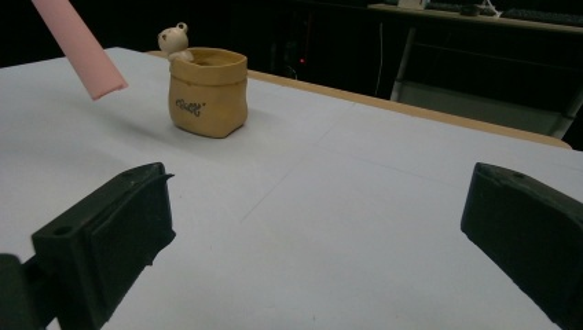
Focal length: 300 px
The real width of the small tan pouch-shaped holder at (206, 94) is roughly 8 cm.
